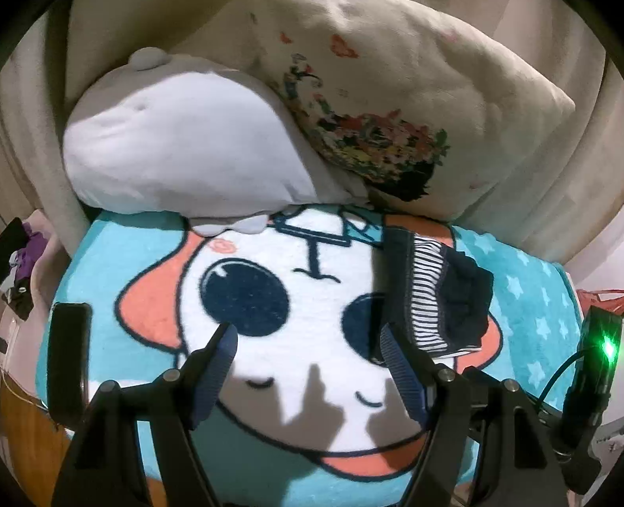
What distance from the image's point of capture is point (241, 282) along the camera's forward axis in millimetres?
262

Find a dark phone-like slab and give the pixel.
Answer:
(68, 359)

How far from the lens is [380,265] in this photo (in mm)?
306

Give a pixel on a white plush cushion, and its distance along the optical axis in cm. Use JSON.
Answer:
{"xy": [185, 150], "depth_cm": 20.5}

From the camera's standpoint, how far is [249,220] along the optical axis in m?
0.300

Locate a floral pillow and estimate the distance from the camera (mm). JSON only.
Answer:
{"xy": [390, 114], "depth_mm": 198}

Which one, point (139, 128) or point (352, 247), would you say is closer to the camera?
point (139, 128)

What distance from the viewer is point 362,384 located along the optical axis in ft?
0.707

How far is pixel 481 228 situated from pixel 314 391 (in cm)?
43.6

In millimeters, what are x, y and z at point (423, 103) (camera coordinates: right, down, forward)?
(103, -140, 176)

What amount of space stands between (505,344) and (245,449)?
0.378m

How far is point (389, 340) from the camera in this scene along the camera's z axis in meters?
0.104

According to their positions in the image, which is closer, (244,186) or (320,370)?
(320,370)

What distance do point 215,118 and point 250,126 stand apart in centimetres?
3.7

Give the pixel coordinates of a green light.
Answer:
(609,350)

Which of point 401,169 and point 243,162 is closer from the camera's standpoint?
point 243,162

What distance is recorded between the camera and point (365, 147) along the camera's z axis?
0.811 feet

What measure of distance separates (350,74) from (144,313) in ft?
1.041

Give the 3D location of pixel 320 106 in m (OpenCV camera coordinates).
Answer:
(0.010, -0.152, 0.219)

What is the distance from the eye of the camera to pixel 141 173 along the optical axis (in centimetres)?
20.5

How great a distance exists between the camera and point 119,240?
0.258m
